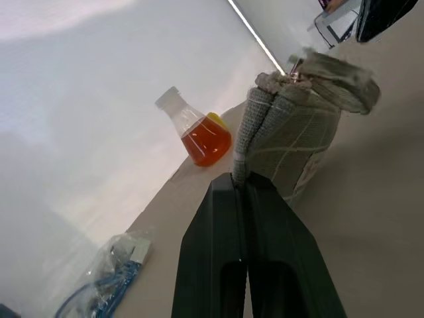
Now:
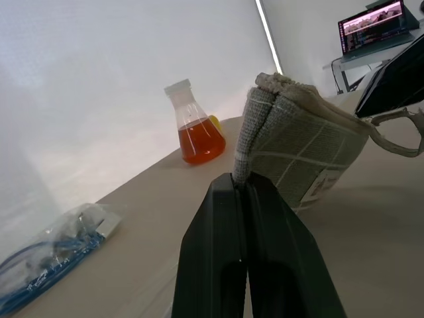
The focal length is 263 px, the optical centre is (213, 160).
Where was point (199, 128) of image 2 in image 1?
[200, 130]
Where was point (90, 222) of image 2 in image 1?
[123, 252]
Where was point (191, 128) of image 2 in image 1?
[193, 132]
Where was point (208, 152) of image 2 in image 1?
[215, 149]
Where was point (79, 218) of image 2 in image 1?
[111, 252]
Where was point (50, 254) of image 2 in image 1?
[95, 294]
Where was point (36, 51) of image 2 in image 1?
[27, 107]
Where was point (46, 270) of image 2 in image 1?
[94, 311]
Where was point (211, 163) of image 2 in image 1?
[222, 160]
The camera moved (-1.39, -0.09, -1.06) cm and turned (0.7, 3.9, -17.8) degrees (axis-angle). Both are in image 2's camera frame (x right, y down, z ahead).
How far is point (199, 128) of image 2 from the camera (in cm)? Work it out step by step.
Same point in image 1: (200, 130)
Lens distortion: small
Corrected for the turn = (200, 130) rotated by (-0.7, -3.9, 17.8) degrees = (192, 128)
Disparity in x = 192 − 199 = -7 px, too small to triangulate
Depth by eye ≈ 52.4 cm
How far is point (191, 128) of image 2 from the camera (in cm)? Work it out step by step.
Same point in image 1: (193, 132)
Lens distortion: small
Corrected for the turn = (193, 132) rotated by (-0.7, -3.9, 17.8) degrees = (184, 127)
Disparity in x = 184 − 191 = -7 px, too small to triangulate
Depth by eye ≈ 52.2 cm
